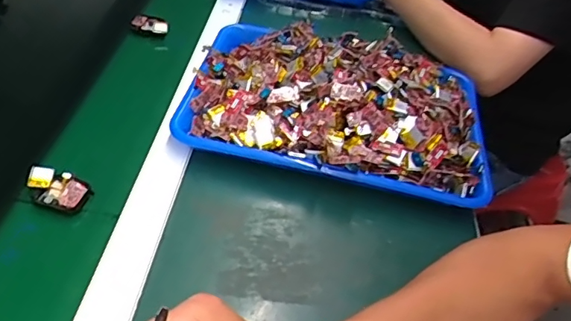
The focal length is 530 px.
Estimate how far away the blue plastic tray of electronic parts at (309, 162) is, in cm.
60.4
